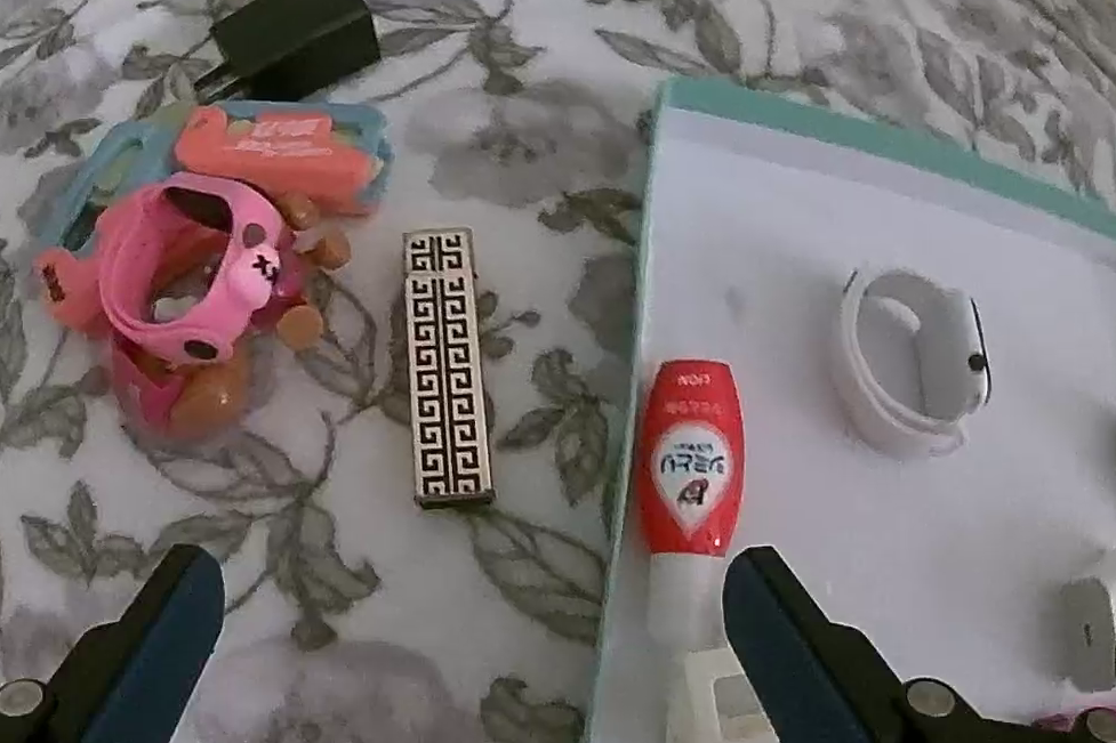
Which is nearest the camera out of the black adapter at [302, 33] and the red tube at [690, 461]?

the red tube

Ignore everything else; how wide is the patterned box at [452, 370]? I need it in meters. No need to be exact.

0.02 meters

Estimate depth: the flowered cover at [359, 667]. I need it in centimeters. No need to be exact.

18 centimeters

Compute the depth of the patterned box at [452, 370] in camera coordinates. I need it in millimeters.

193 millimeters

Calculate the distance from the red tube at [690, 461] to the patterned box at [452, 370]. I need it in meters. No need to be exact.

0.07 meters

